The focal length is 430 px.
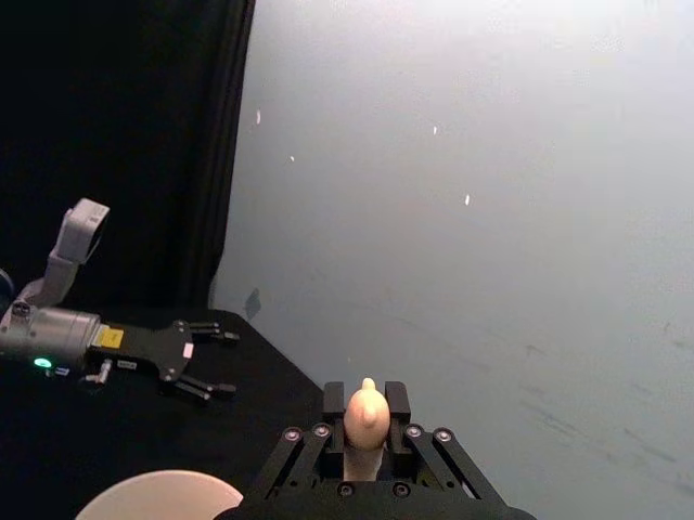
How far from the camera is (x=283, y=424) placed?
0.606 metres

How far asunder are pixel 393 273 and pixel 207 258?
0.624 meters

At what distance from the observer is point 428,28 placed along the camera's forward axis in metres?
0.593

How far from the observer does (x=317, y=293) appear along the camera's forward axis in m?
0.762

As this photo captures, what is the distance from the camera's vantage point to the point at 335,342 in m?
0.715

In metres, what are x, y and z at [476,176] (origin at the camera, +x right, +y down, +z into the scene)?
(0.161, -0.103, 0.520)

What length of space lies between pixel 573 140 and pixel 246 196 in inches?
28.90

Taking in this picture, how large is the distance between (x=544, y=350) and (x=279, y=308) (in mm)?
540

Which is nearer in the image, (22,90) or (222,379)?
(222,379)

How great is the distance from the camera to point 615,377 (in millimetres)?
392

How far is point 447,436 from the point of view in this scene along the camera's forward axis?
0.483 ft

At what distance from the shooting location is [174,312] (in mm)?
921

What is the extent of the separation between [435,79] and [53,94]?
752mm

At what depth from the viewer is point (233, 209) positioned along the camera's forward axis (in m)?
1.058

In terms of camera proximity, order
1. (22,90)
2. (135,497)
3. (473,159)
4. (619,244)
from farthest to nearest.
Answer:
(22,90)
(473,159)
(619,244)
(135,497)

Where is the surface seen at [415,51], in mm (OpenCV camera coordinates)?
(102, -301, 612)

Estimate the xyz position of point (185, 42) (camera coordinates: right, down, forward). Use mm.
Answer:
(-363, -498, 968)

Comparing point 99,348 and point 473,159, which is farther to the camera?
point 473,159

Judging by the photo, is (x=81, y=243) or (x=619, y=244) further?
(x=619, y=244)

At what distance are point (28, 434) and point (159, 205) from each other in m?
0.646

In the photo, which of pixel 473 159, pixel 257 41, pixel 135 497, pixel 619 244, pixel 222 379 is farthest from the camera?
pixel 257 41

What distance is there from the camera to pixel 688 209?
0.358 m

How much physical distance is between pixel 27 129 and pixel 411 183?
763mm
